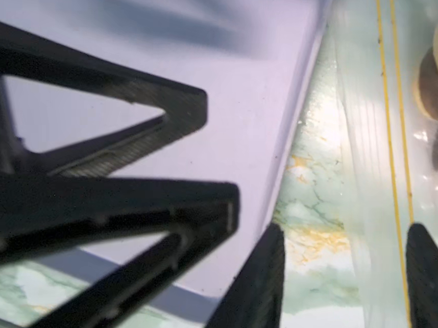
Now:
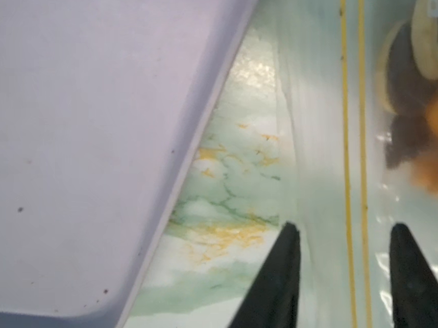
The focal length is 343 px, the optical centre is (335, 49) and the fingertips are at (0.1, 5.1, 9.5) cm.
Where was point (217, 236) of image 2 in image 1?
[312, 239]
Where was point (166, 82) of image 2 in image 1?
[269, 103]
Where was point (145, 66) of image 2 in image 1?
[256, 92]
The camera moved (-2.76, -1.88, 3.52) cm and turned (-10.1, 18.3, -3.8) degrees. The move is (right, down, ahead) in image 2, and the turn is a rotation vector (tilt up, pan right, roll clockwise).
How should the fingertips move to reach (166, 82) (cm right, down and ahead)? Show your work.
In image 1: (269, 103)
Lens distortion: small, but non-square pixels can throw off triangulation
Estimated depth ≈ 12.0 cm
Right of the camera = (x - centre x) · depth / focal length = (166 - 335) · 12.0 / 343 = -5.9 cm
Down from the camera = (y - centre y) · depth / focal length = (82 - 49) · 12.0 / 343 = 1.2 cm
Offset = (right, down, depth) - fingertips = (-5.9, 1.2, 12.0) - (0.1, 5.1, 9.5) = (-6.0, -3.9, 2.5) cm
Between the fingers? no
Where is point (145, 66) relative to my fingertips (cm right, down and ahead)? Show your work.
In image 1: (256, 92)
Lens distortion: small, but non-square pixels can throw off triangulation
Estimated depth ≈ 11.6 cm
Right of the camera = (x - centre x) · depth / focal length = (145 - 335) · 11.6 / 343 = -6.4 cm
Down from the camera = (y - centre y) · depth / focal length = (66 - 49) · 11.6 / 343 = 0.6 cm
Offset = (right, down, depth) - fingertips = (-6.4, 0.6, 11.6) - (0.1, 5.1, 9.5) = (-6.5, -4.5, 2.1) cm
Between the fingers? no
